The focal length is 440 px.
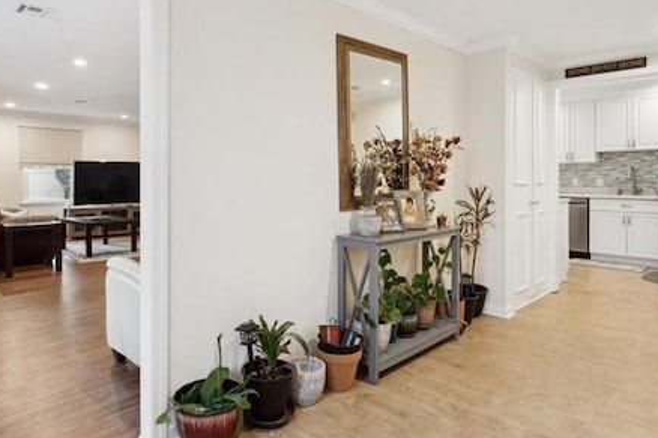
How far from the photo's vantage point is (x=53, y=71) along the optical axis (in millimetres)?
5098

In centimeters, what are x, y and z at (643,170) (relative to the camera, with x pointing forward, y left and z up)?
(695, -460, 74)

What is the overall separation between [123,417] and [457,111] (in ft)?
12.0

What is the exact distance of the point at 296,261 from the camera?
9.10 ft

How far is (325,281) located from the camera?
2977 millimetres

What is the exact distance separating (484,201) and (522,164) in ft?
1.83

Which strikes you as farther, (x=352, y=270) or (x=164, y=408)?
(x=352, y=270)

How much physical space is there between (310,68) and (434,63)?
163 cm

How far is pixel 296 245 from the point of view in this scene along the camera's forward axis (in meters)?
2.77

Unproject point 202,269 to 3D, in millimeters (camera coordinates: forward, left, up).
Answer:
(2254, 658, -256)

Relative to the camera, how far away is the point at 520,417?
98.1 inches

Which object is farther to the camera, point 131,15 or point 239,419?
point 131,15

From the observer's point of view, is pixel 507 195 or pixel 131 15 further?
pixel 507 195

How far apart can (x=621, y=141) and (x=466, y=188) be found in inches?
150

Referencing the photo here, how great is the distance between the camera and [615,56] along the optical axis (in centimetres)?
462

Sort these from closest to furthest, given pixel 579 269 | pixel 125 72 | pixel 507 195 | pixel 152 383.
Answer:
pixel 152 383
pixel 507 195
pixel 125 72
pixel 579 269

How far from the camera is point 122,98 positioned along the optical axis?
687 cm

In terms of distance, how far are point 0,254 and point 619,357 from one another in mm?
7027

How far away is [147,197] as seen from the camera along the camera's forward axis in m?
2.05

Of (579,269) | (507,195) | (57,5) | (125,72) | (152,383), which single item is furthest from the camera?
(579,269)

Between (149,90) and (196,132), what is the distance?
0.98 feet

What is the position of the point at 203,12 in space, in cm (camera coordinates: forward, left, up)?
(218, 65, 106)

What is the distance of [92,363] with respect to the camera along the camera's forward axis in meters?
3.00
